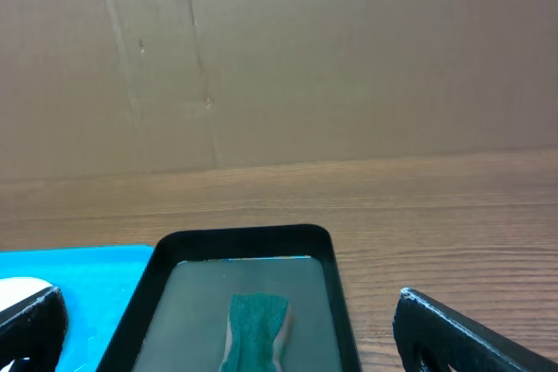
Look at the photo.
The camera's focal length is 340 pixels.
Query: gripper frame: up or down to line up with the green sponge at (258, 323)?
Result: down
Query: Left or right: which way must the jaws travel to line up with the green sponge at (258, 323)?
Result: right
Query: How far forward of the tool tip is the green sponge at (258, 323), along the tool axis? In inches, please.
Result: 5.2
